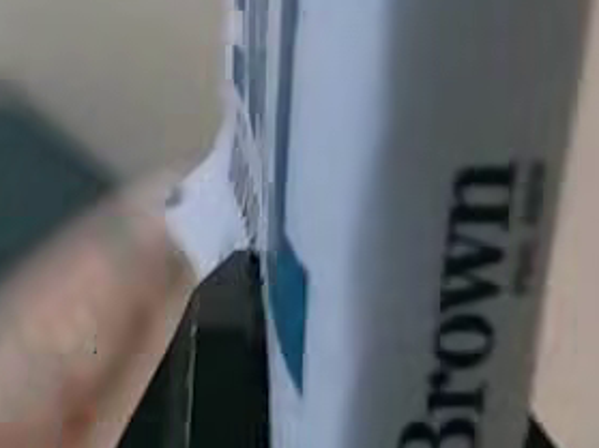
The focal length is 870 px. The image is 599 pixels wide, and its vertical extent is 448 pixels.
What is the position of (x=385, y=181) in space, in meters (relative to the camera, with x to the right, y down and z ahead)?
(0.005, -0.002, 0.051)

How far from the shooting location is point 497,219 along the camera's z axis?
0.05 m

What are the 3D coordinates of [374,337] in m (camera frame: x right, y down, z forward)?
(0.004, 0.007, 0.055)

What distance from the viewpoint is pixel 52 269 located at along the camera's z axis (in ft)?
2.94

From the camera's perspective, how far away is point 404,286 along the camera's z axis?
5.4 centimetres

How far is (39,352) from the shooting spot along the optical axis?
2.774 feet

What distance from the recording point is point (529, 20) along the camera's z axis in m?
0.05

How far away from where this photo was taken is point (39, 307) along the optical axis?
0.87 meters

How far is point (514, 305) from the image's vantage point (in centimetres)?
5.6

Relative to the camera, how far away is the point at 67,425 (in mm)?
810

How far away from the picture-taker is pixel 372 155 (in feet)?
0.17

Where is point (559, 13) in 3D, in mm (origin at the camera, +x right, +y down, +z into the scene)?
(14, -12, 48)
